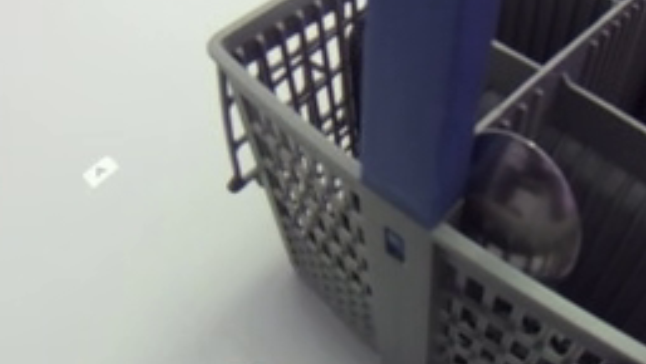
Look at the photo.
- the spot at x=614, y=302 z distance from camera: 18 cm
- the spot at x=639, y=3 z distance from camera: 17 cm
- the spot at x=79, y=16 z distance from camera: 40 cm
- the spot at x=38, y=332 z distance from camera: 24 cm
